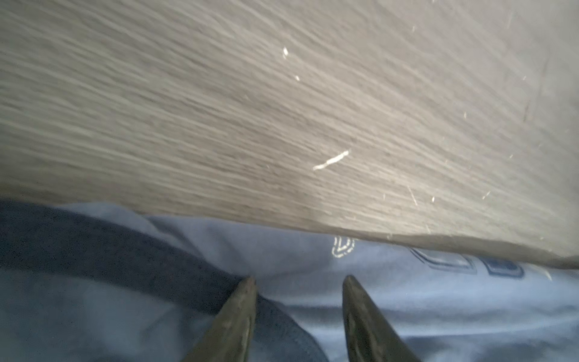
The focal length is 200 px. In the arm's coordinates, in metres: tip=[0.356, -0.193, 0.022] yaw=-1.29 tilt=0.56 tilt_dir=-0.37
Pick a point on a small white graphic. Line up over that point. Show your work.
Small white graphic: pixel (343, 247)
Going straight down, the gripper lands at: (286, 281)
Gap right in the image ≈ 0.033 m
Gap up in the image ≈ 0.012 m
Image right, in the arm's axes = (cos(yaw), sin(yaw)) = (cos(-1.29), sin(-1.29)) = (0.277, -0.961)
Image up, in the arm's axes = (-sin(yaw), cos(yaw)) = (0.961, 0.277)
Move = gap right × image right + gap up × image up = 0.033 × (0.277, -0.961) + 0.012 × (0.961, 0.277) = (0.021, -0.028) m
Goal = tip + move = (0.356, -0.193) + (0.021, -0.028) = (0.377, -0.221) m
Length of the move = √(0.021² + (-0.028)²) = 0.035 m
Already lined up (within 0.02 m)? 0.035 ≥ 0.02, so no
